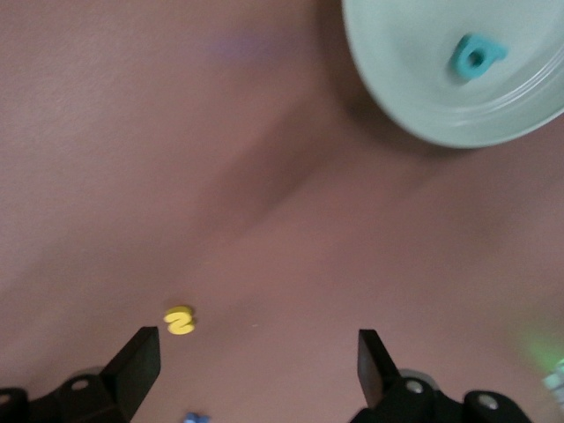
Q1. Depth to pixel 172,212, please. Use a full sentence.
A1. The depth of pixel 172,212 is 9.7 inches.

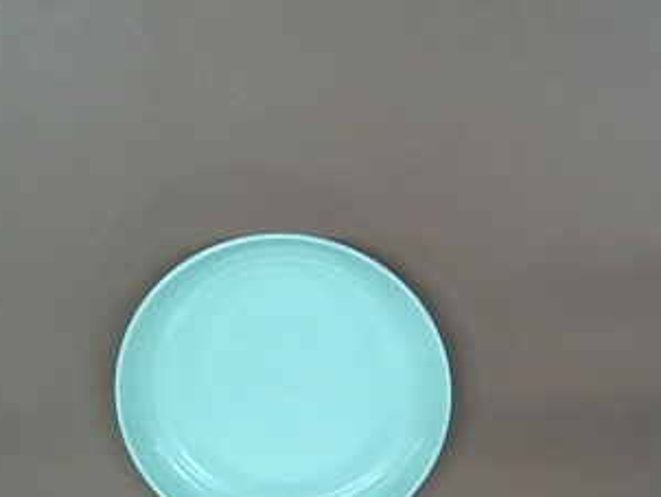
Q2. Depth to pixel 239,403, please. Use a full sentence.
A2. The depth of pixel 239,403 is 20.6 inches.

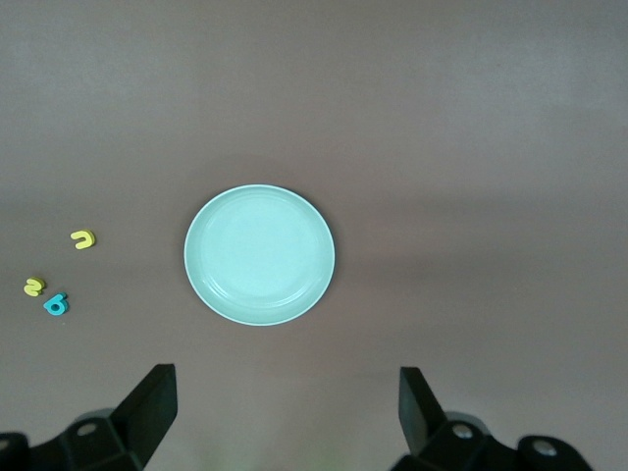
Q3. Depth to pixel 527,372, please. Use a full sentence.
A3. The depth of pixel 527,372 is 23.9 inches.

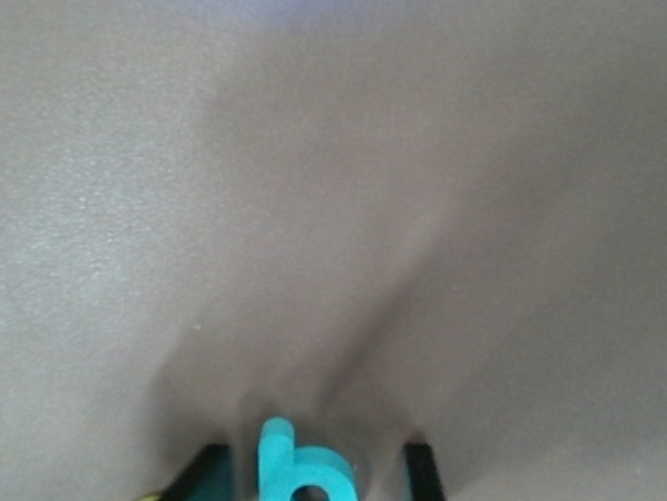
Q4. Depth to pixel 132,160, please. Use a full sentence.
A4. The depth of pixel 132,160 is 5.5 inches.

